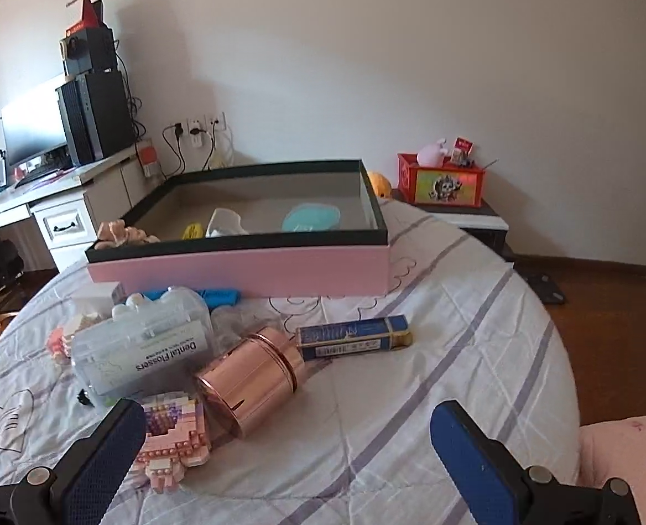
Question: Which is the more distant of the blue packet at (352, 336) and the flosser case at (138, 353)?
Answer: the blue packet

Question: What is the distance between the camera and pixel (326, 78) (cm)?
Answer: 125.9 centimeters

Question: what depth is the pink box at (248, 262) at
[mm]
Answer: 270 millimeters

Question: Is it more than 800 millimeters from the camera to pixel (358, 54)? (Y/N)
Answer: Y

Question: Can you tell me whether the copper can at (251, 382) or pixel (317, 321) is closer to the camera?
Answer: the copper can at (251, 382)

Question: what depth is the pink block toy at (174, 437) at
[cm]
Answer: 14.6 centimeters

